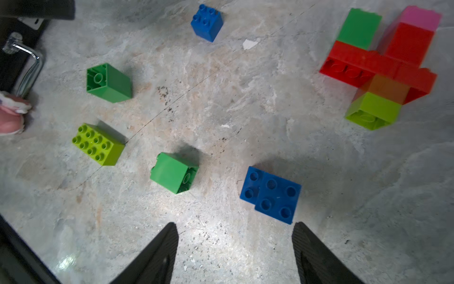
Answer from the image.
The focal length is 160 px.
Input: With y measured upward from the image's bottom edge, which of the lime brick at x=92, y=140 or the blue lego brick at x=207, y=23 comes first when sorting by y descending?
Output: The blue lego brick
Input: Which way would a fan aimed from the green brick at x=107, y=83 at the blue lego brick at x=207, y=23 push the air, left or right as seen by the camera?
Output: Right
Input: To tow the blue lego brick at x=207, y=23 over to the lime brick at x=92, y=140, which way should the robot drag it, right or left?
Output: Left
